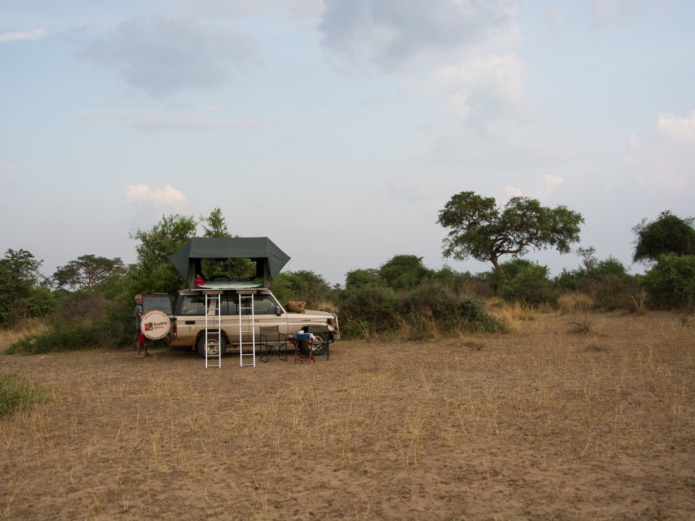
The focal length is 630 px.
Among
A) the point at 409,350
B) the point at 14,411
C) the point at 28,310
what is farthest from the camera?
the point at 28,310

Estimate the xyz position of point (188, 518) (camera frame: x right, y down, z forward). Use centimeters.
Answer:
(-119, 194, 473)

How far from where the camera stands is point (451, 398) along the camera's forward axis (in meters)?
8.77

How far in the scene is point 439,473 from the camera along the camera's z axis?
5.54m

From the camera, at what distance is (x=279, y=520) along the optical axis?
4.65m

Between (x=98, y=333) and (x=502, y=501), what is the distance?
15258 millimetres

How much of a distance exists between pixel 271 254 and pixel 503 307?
37.0ft

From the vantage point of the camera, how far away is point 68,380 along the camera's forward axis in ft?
38.5

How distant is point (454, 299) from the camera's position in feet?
60.8

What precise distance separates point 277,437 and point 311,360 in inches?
252

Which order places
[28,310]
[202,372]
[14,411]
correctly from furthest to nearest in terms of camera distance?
[28,310]
[202,372]
[14,411]

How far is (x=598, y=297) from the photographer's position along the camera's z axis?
1033 inches

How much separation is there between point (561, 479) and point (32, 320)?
22299 mm

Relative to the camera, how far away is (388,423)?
7.44 meters

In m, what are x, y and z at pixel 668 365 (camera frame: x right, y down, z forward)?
(5.73, 1.87, 11.04)

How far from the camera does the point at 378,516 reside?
4.66 metres

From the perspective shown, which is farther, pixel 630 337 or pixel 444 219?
pixel 444 219

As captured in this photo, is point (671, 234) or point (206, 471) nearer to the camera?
point (206, 471)

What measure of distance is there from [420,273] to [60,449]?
3016 cm

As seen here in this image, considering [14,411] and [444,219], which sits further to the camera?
[444,219]

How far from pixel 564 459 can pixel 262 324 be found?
9.53m

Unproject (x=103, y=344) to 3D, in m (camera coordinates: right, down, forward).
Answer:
(-6.77, 2.35, 17.59)

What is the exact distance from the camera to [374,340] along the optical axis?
1786 cm
